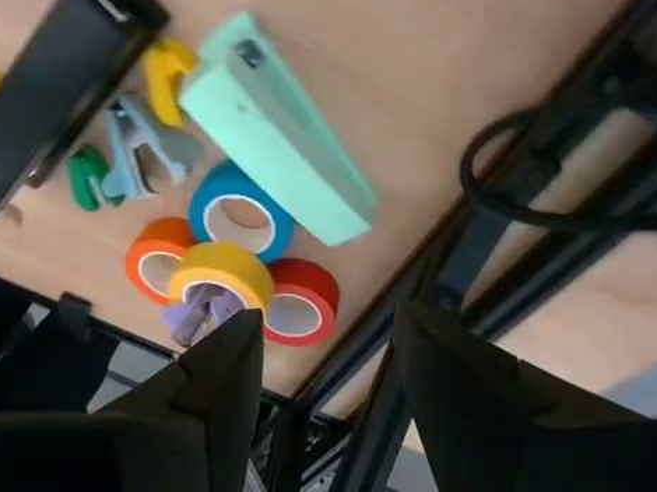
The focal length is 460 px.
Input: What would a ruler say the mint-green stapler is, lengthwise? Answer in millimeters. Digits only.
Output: 119
